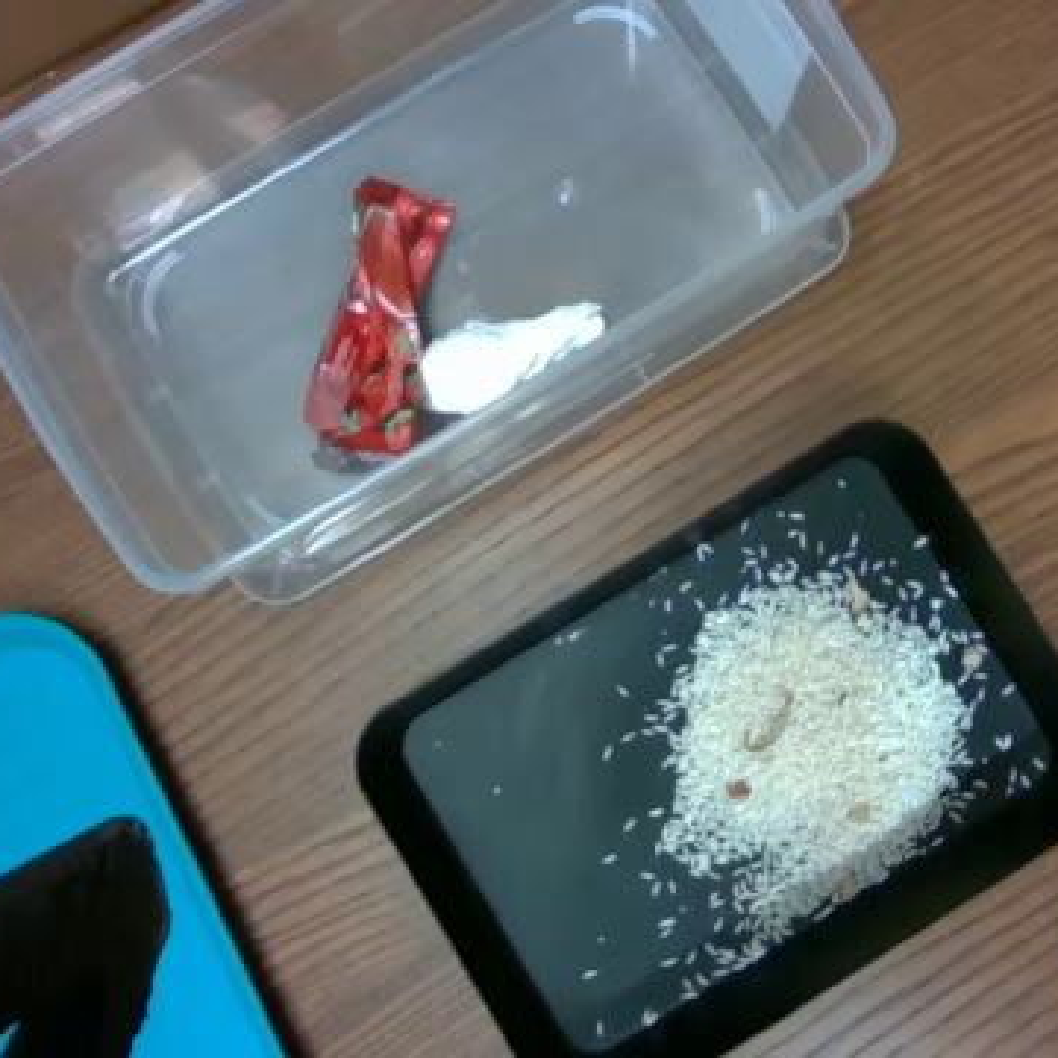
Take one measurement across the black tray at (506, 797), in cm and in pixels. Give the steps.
Real size ≈ 28.4 cm
Edge pixels: (453, 943), (1019, 596)
Apparent size = sqrt((1019 - 453)^2 + (943 - 596)^2) = 664 px
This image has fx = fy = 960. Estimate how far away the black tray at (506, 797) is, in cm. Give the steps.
Depth = focal length * real size / apparent size = 960 * 28.4 / 664 = 41.1 cm
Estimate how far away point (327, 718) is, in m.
0.427
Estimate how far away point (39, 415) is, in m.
0.329
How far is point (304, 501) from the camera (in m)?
0.429
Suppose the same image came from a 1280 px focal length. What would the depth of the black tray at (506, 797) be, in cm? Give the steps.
Depth = focal length * real size / apparent size = 1280 * 28.4 / 664 = 54.7 cm
